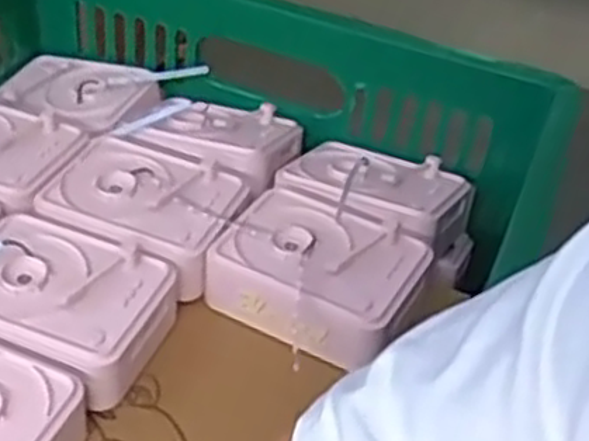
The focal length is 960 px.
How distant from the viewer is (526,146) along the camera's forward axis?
0.690 meters

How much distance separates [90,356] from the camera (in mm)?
538

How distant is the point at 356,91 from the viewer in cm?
73.7

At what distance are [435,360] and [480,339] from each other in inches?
0.70

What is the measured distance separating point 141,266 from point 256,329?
3.32 inches

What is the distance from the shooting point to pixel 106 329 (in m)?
0.548

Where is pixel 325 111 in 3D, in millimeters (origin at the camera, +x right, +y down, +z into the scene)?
(25, -87, 763)

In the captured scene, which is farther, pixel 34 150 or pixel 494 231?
pixel 494 231

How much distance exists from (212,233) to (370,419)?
0.331 m

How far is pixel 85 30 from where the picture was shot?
2.621ft

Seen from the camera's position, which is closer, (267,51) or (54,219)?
(54,219)

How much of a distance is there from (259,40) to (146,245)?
0.218m

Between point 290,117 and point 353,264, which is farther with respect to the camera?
point 290,117

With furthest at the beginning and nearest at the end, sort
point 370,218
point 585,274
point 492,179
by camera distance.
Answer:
point 492,179
point 370,218
point 585,274

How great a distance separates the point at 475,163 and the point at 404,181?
0.221ft

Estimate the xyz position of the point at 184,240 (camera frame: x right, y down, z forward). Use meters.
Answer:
(-0.070, 0.013, 0.614)

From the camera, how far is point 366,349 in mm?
570

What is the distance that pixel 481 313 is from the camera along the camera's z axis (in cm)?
29.5

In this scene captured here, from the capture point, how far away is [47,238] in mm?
603

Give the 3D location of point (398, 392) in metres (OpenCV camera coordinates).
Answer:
(0.032, 0.053, 0.300)

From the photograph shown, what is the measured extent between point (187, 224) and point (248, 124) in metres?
0.149

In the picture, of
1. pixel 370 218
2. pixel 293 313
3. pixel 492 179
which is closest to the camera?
pixel 293 313

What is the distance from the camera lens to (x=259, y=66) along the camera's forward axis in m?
0.760
